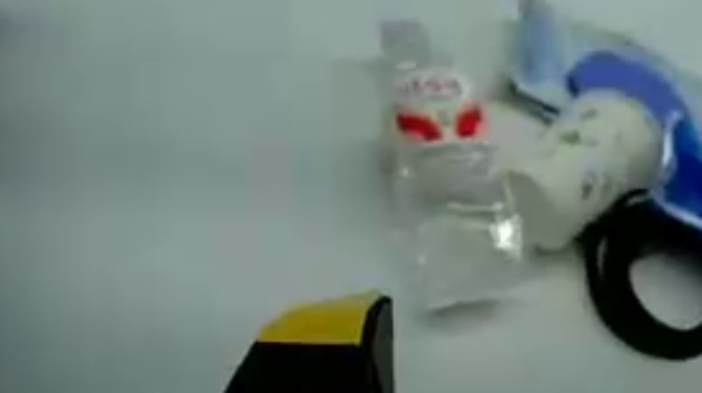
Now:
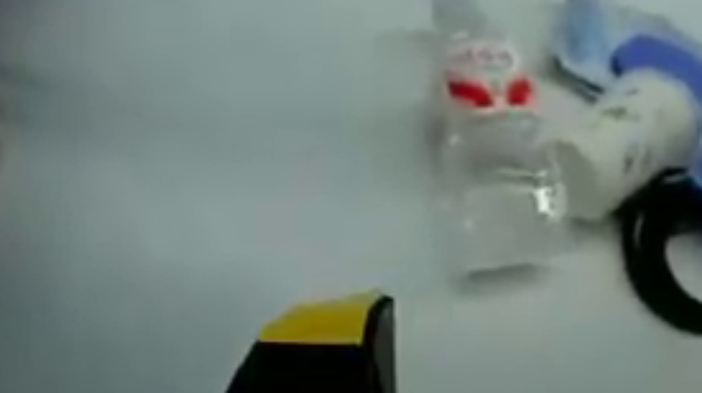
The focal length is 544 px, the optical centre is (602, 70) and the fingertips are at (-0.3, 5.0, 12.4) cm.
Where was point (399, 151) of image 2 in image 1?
[355, 184]
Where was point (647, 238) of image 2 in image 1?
[610, 264]
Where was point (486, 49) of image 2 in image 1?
[433, 79]
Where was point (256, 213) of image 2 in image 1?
[213, 251]
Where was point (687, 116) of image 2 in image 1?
[647, 137]
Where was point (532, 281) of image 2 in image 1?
[494, 315]
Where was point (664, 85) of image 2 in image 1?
[622, 106]
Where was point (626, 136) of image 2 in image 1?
[583, 163]
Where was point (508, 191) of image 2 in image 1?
[461, 227]
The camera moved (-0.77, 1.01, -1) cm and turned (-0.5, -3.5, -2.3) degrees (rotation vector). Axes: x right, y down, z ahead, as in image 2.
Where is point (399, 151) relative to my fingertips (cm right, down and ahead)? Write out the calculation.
In image 1: (355, 184)
Lens distortion: too large to triangulate
Depth: about 28.3 cm
Right of the camera: about -11.2 cm
Down from the camera: about 4.5 cm
From the fingertips = (right, down, depth) - fingertips = (-11.2, 4.5, 28.3) - (-0.3, 5.0, 12.4) = (-10.9, -0.5, 15.9) cm
Between the fingers? no
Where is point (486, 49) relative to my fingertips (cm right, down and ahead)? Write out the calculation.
In image 1: (433, 79)
Lens distortion: small
Without the rotation = (433, 79) rotated by (0.5, 3.5, 2.3) degrees = (469, 68)
Disparity in y = 68 - 49 = 19 px
Pixels from centre = 68 - 70 = -2 px
Depth = (focal length * move down - pixels from centre * move ahead) / disparity = (544 * 1.01 - (-2) * (-1)) / 19 = (549.44 - 2) / 19 = 547.44 / 19 = 28.8 cm
Right of the camera: about -6.3 cm
Down from the camera: about -1.1 cm
From the fingertips = (right, down, depth) - fingertips = (-6.3, -1.1, 28.8) - (-0.3, 5.0, 12.4) = (-6.0, -6.1, 16.4) cm
Between the fingers? no
